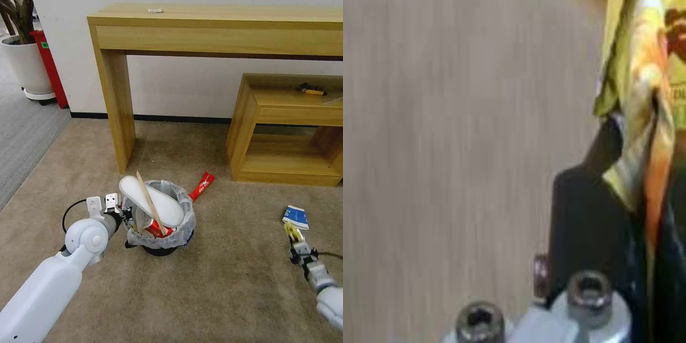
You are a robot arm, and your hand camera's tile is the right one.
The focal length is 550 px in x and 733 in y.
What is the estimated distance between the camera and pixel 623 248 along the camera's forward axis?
0.330ft

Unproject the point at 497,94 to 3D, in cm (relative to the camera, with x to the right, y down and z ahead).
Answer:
(-1.4, -5.0, 47.5)

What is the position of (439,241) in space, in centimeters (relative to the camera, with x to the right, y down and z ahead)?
(-5.0, 3.6, 38.7)

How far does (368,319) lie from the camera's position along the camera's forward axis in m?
0.344

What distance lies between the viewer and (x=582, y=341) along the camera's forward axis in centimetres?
8.1

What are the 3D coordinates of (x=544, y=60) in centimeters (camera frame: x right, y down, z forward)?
(2.9, -7.9, 52.1)

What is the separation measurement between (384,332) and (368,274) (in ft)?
0.100

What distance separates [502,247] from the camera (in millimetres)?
403

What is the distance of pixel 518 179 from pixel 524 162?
15 millimetres

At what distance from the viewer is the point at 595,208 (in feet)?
0.358

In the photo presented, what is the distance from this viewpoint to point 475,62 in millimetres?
483

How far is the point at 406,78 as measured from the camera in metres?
0.443

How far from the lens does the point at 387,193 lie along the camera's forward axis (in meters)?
0.389

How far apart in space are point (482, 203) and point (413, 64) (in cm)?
10.7

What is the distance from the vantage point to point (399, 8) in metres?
0.476
